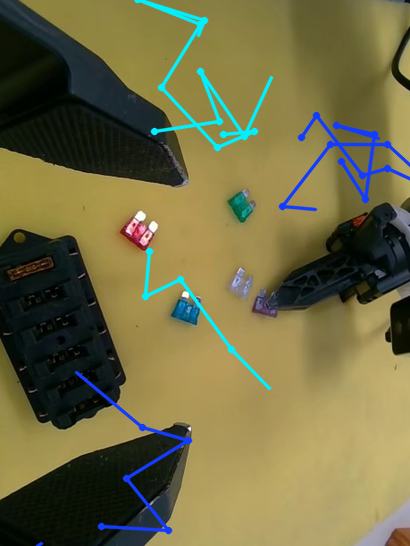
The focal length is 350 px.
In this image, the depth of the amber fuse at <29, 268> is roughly 164 millimeters.
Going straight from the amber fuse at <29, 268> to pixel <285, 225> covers 180 millimeters.
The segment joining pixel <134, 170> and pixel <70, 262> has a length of 103 millimeters.
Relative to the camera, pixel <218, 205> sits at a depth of 237 millimeters.
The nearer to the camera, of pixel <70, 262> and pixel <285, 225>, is pixel <70, 262>.
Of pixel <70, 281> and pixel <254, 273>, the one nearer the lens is pixel <70, 281>.
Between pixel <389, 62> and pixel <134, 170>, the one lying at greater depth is pixel <389, 62>.
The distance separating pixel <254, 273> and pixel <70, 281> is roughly 134 millimeters.
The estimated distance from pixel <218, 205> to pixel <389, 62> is 215 millimeters.
